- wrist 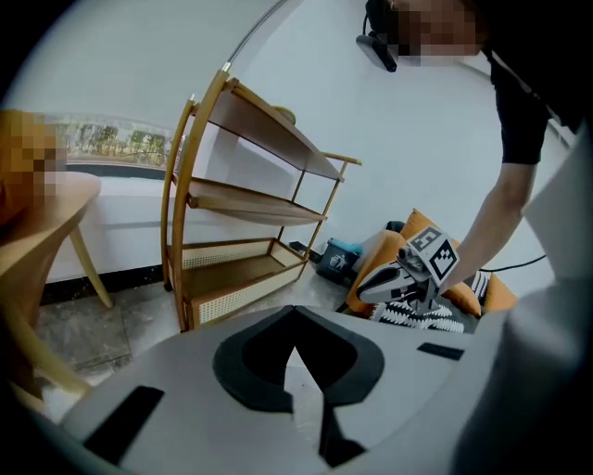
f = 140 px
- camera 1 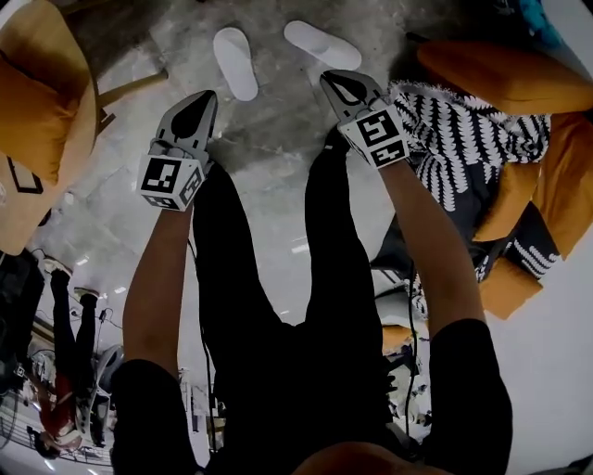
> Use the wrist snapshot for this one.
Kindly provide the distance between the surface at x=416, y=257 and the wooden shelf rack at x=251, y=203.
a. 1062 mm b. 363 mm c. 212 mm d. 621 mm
b
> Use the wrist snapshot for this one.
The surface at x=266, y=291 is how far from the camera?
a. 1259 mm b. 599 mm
b
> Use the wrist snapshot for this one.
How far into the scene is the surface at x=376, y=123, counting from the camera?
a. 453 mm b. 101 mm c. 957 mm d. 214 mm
c
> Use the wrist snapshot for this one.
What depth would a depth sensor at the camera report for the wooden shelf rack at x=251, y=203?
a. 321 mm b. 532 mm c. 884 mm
a
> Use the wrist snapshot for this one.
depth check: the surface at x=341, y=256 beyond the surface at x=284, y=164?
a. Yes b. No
a
